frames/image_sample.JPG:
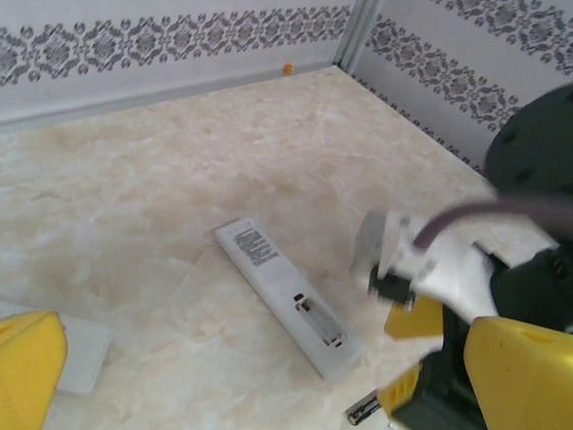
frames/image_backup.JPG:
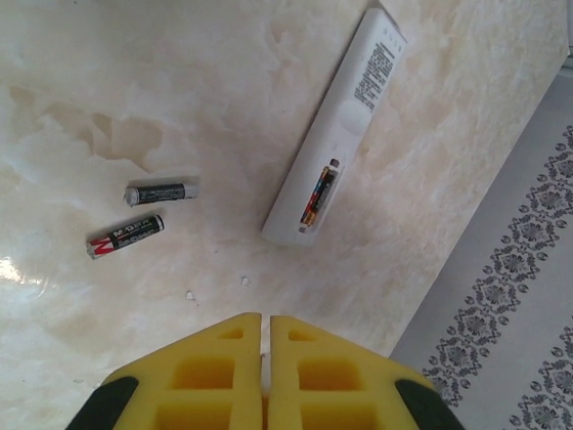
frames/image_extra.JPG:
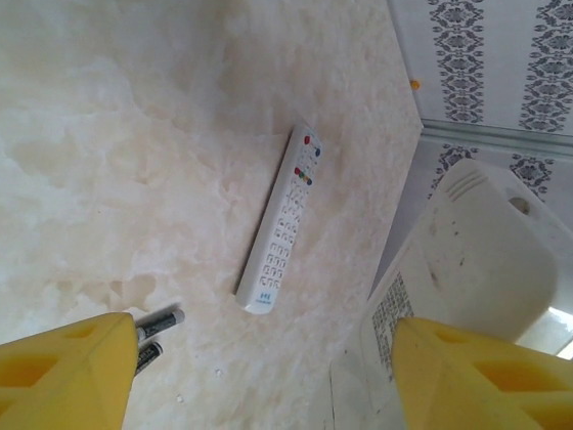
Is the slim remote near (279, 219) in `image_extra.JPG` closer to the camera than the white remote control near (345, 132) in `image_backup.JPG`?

No.

